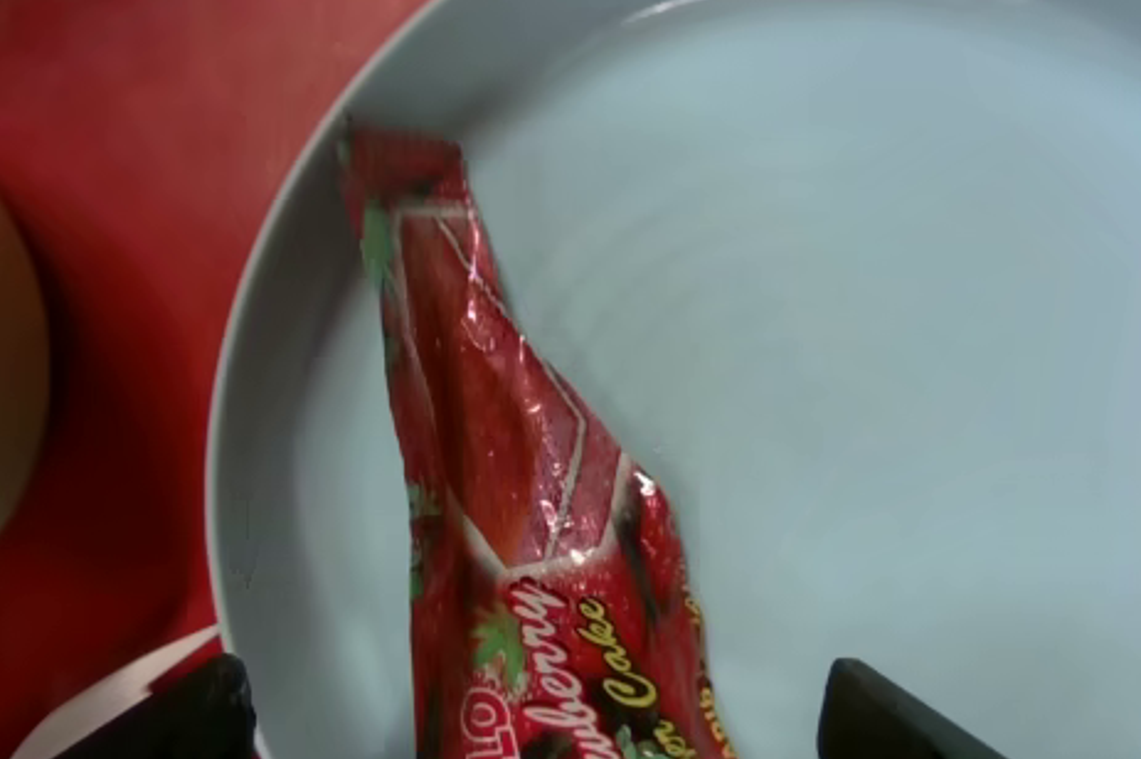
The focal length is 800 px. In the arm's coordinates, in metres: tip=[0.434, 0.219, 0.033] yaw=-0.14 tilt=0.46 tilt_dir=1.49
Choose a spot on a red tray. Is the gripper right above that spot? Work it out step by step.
Red tray: at (134, 85)
Going straight down, the gripper lands at: (538, 646)
Error right in the picture ≈ -0.074 m
Error up in the picture ≈ 0.093 m
Picture right, in the arm's axes = (cos(yaw), sin(yaw)) = (cos(-0.14), sin(-0.14)) = (0.990, -0.140)
Picture up, in the arm's axes = (-sin(yaw), cos(yaw)) = (0.140, 0.990)
Move = error right * picture right + error up * picture up = -0.074 * (0.990, -0.140) + 0.093 * (0.140, 0.990) = (-0.060, 0.102) m
Target = tip + move = (0.434, 0.219) + (-0.060, 0.102) = (0.374, 0.321) m
Distance to move = sqrt((-0.060)^2 + 0.102^2) = 0.118 m
Lined up (within 0.02 m)? 0.118 >= 0.02, so no
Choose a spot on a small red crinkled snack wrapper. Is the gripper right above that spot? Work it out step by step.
Small red crinkled snack wrapper: at (572, 742)
Going straight down, the gripper lands at: (538, 646)
Error right in the picture ≈ 0.005 m
Error up in the picture ≈ -0.013 m
Picture right, in the arm's axes = (cos(yaw), sin(yaw)) = (cos(-0.14), sin(-0.14)) = (0.990, -0.140)
Picture up, in the arm's axes = (-sin(yaw), cos(yaw)) = (0.140, 0.990)
Move = error right * picture right + error up * picture up = 0.005 * (0.990, -0.140) + (-0.013) * (0.140, 0.990) = (0.003, -0.014) m
Target = tip + move = (0.434, 0.219) + (0.003, -0.014) = (0.437, 0.205) m
Distance to move = sqrt(0.003^2 + (-0.014)^2) = 0.014 m
Lined up (within 0.02 m)? 0.014 < 0.02, so yes
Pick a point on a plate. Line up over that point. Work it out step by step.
Plate: at (905, 208)
Going straight down, the gripper lands at: (538, 646)
Error right in the picture ≈ 0.059 m
Error up in the picture ≈ 0.068 m
Picture right, in the arm's axes = (cos(yaw), sin(yaw)) = (cos(-0.14), sin(-0.14)) = (0.990, -0.140)
Picture up, in the arm's axes = (-sin(yaw), cos(yaw)) = (0.140, 0.990)
Move = error right * picture right + error up * picture up = 0.059 * (0.990, -0.140) + 0.068 * (0.140, 0.990) = (0.068, 0.059) m
Target = tip + move = (0.434, 0.219) + (0.068, 0.059) = (0.502, 0.278) m
Distance to move = sqrt(0.068^2 + 0.059^2) = 0.090 m
Lined up already (within 0.02 m)? 0.090 >= 0.02, so no
